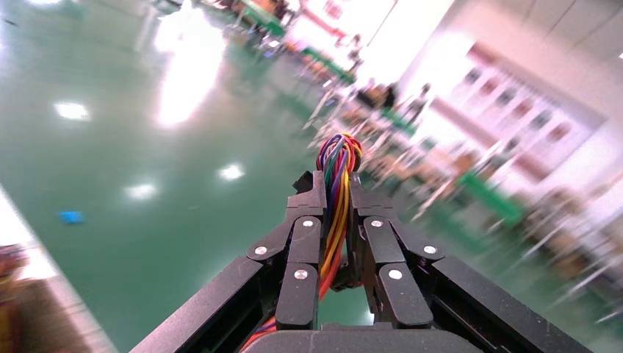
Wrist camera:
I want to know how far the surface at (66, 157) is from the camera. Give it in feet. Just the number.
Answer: 5.5
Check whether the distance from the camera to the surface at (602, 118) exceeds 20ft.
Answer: No.
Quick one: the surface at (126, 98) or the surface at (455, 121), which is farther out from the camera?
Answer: surface at (455, 121)
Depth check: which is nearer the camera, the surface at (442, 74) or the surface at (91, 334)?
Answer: surface at (91, 334)
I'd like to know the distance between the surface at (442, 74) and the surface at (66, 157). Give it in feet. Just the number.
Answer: 15.6
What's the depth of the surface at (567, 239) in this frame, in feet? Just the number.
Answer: 15.4
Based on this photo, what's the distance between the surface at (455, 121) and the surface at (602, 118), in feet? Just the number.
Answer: 6.0
